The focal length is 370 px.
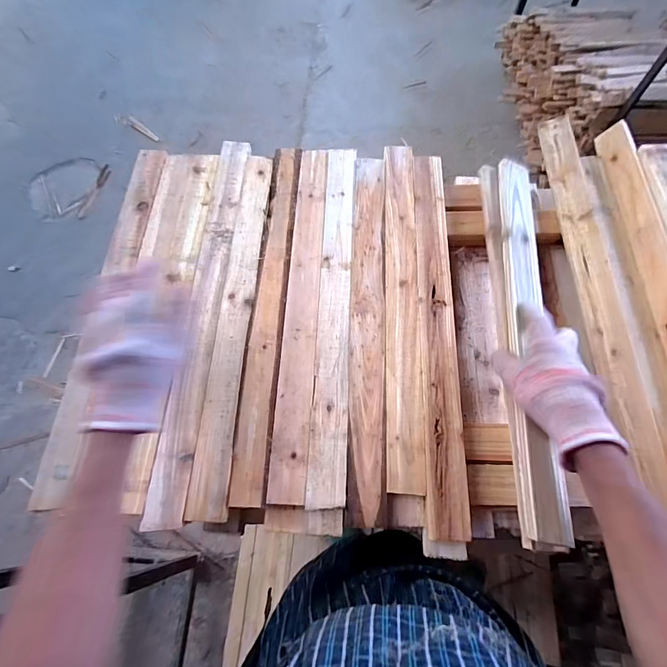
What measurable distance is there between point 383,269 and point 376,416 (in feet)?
0.619

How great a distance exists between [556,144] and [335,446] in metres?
0.542

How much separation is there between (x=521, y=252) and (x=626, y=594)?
1.175ft

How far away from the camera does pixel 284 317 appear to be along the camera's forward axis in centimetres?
46.4

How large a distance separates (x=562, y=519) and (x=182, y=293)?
1.582ft

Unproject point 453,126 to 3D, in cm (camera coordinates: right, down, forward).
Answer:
(81.0, -140.4, 251.7)

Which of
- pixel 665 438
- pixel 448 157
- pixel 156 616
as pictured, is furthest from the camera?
pixel 448 157

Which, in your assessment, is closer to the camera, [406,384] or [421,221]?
[406,384]

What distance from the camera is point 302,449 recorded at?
1.326ft

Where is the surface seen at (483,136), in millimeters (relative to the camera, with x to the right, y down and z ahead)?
(989, -1308, 2458)

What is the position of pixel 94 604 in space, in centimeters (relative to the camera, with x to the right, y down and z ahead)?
(-18.3, 20.7, 28.3)

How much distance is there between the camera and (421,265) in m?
0.482

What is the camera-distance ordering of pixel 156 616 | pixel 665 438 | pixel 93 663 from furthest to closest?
pixel 156 616, pixel 665 438, pixel 93 663

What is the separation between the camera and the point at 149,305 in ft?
1.140

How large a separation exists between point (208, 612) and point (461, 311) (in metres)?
1.808

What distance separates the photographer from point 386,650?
263mm

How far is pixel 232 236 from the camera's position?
0.511 meters

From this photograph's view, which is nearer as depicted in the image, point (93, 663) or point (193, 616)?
point (93, 663)

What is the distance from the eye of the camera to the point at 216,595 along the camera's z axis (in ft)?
5.395

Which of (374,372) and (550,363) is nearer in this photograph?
(550,363)

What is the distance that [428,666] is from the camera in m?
0.234

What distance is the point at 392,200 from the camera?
0.521 meters

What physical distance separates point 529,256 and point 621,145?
0.806ft
